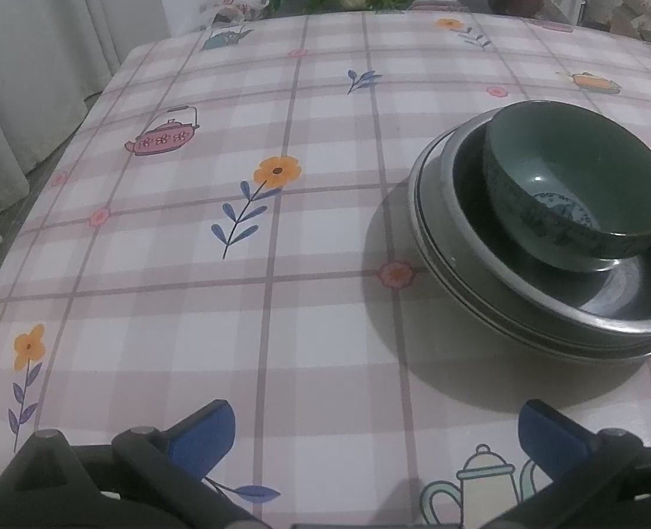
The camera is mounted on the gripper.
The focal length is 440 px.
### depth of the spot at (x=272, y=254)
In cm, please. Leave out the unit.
27.5

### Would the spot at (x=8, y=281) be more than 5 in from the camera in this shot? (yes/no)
yes

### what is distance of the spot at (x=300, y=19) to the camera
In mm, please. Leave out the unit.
523

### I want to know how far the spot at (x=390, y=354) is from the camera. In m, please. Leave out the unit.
0.225

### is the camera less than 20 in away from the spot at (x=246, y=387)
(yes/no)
yes

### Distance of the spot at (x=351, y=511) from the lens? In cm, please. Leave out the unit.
17.6

